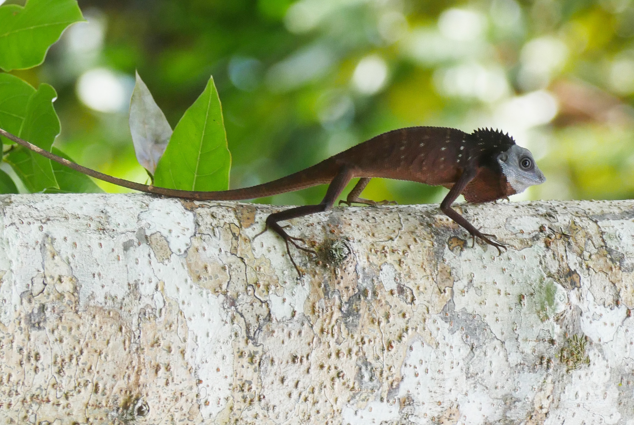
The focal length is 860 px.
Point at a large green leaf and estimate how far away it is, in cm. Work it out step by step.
Position in the image: (197, 148)
Opposite edges: (186, 189), (212, 77)
Span in the image = sqrt((212 - 186)^2 + (189 - 77)^2) = 115 px
True span: about 4.9 cm
Depth = focal length * true span / span in the image = 860 * 4.9 / 115 = 36.6 cm
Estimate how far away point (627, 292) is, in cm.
32.8
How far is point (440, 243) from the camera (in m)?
0.330
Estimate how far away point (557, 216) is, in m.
0.345
